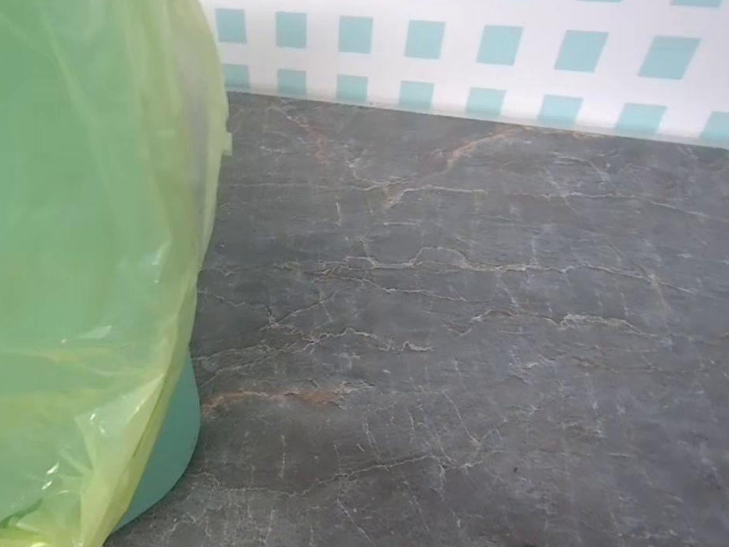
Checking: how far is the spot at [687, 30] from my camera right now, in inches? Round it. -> 18 in
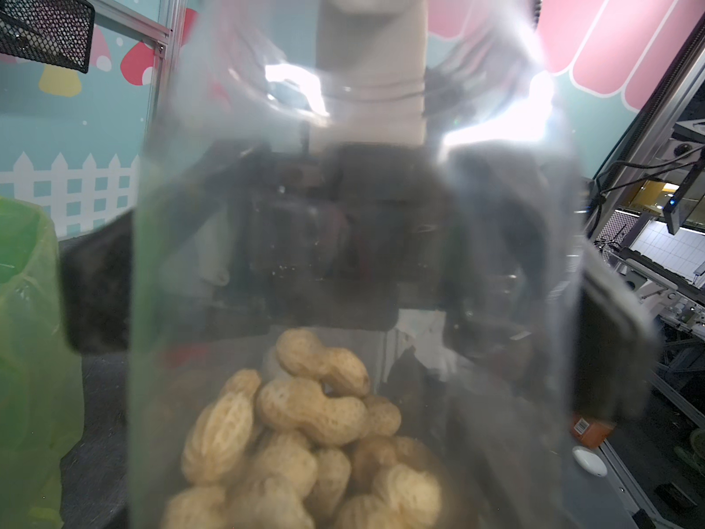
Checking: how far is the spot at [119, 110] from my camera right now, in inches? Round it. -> 25 in
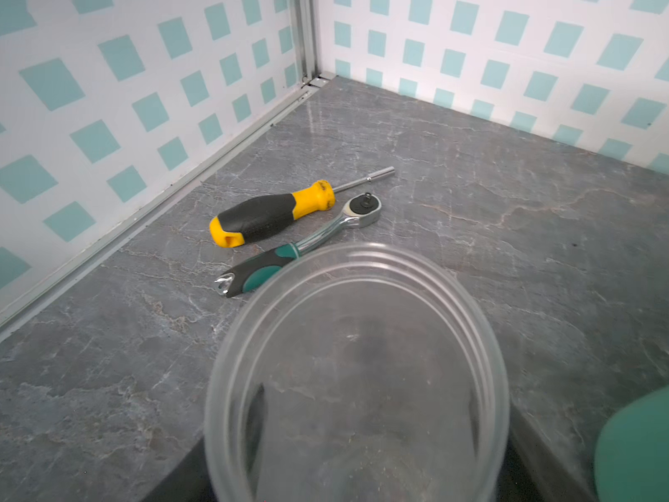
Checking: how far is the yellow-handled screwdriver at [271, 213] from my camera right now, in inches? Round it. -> 9 in
